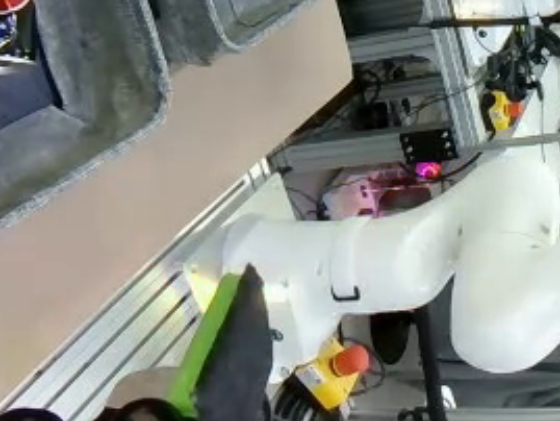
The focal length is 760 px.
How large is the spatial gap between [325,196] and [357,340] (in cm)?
162.8

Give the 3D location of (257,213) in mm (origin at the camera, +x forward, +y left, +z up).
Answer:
(977, 30, -5)

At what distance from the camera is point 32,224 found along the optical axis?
523 mm

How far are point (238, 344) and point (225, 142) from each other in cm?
59.2

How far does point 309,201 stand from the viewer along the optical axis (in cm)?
259.4

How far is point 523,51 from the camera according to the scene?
2.128 meters

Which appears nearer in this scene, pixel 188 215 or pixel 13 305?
pixel 13 305

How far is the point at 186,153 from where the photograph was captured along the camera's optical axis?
2.197 feet

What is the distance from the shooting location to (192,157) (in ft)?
2.233

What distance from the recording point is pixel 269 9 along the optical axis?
0.742m

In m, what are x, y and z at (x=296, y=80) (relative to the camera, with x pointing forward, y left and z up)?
(0.838, -0.017, 0.144)

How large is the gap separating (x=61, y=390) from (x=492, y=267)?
1.448ft

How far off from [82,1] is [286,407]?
0.657 metres

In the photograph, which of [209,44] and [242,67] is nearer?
[209,44]

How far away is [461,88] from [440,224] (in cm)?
113.4

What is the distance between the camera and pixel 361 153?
81.38 inches

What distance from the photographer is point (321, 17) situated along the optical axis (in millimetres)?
891

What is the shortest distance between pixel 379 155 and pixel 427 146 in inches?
5.34

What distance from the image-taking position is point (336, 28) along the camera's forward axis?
0.923m

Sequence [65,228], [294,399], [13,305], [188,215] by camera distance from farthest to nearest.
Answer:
[294,399] > [188,215] > [65,228] > [13,305]

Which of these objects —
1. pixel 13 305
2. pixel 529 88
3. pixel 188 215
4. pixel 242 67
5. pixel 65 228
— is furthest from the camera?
pixel 529 88

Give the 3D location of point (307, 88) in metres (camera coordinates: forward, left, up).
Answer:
(0.860, -0.030, 0.138)

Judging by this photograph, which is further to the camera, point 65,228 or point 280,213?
point 280,213
